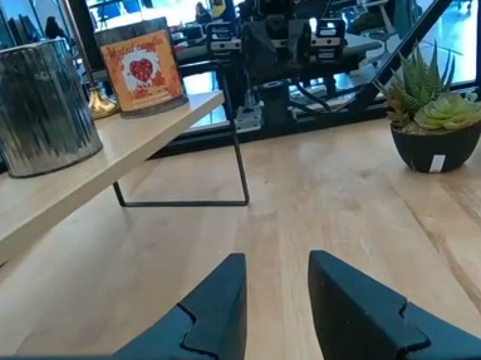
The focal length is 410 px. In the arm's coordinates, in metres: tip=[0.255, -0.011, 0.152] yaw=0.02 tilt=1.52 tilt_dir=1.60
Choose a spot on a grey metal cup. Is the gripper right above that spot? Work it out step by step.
Grey metal cup: pixel (21, 78)
Where the gripper would land: below the image
Error right in the image ≈ -0.146 m
Error up in the image ≈ 0.187 m
Image right, in the arm's axes = (cos(yaw), sin(yaw)) = (cos(0.02), sin(0.02)) = (1.000, 0.020)
Image up, in the arm's axes = (-sin(yaw), cos(yaw)) = (-0.020, 1.000)
Move = error right * image right + error up * image up = -0.146 * (1.000, 0.020) + 0.187 * (-0.020, 1.000) = (-0.150, 0.184) m
Target = tip + move = (0.255, -0.011) + (-0.150, 0.184) = (0.105, 0.173) m
Length of the move = sqrt((-0.150)^2 + 0.184^2) = 0.237 m
Lined up (within 0.02 m)? 0.237 >= 0.02, so no
